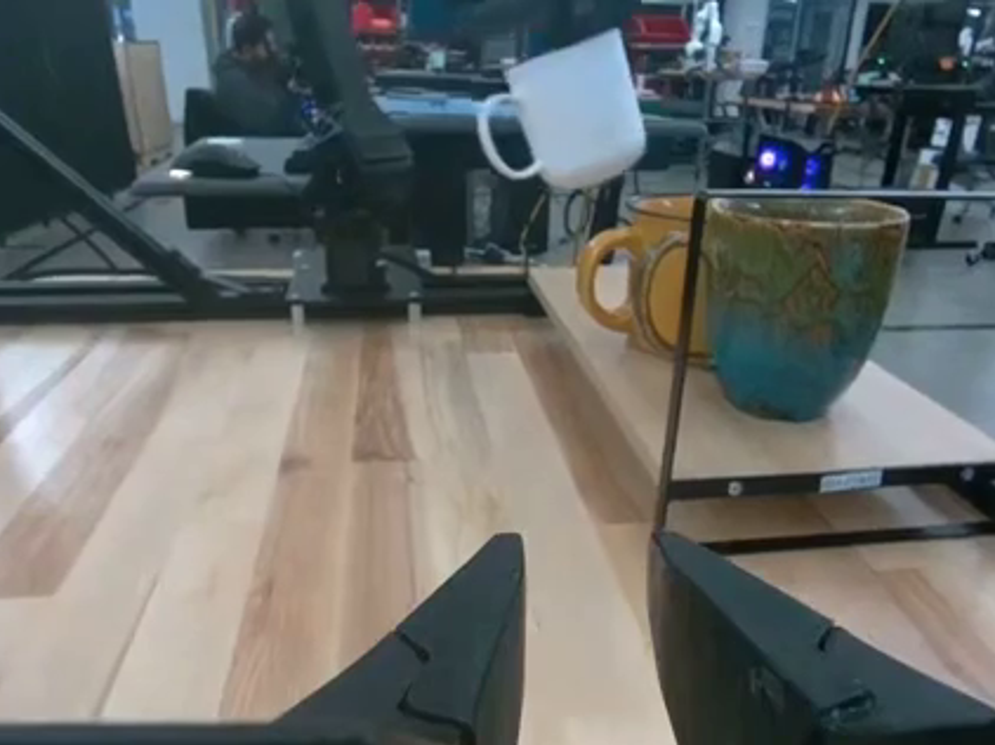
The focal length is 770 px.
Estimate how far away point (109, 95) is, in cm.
460.7
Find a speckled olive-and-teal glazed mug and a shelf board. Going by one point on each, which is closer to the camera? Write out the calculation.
Speckled olive-and-teal glazed mug: at (805, 255), depth ~ 38.2 cm
Shelf board: at (883, 432), depth ~ 43.1 cm
Comparison: 38.2 < 43.1
Closer: speckled olive-and-teal glazed mug
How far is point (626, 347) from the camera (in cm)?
54.0
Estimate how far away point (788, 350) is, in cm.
41.1
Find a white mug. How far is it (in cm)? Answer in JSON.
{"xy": [574, 97], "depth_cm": 51.3}
